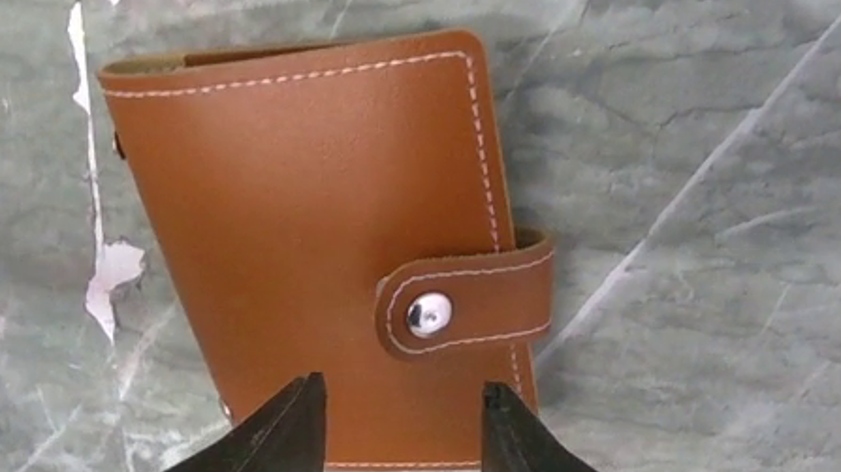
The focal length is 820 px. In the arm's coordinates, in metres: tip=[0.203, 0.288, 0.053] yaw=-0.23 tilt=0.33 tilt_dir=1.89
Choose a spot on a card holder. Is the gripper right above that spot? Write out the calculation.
Card holder: pixel (311, 153)
Where the gripper would land: (414, 342)
Offset right in the image: about -0.021 m
Offset up in the image: about 0.034 m
Image right, in the arm's axes = (cos(yaw), sin(yaw)) = (cos(-0.23), sin(-0.23)) = (0.974, -0.228)
Image up, in the arm's axes = (-sin(yaw), cos(yaw)) = (0.228, 0.974)
Move = offset right * image right + offset up * image up = -0.021 * (0.974, -0.228) + 0.034 * (0.228, 0.974) = (-0.013, 0.038) m
Goal = tip + move = (0.203, 0.288) + (-0.013, 0.038) = (0.190, 0.326) m
Distance to move = sqrt((-0.013)^2 + 0.038^2) = 0.040 m
Lined up (within 0.02 m)? 0.040 >= 0.02, so no
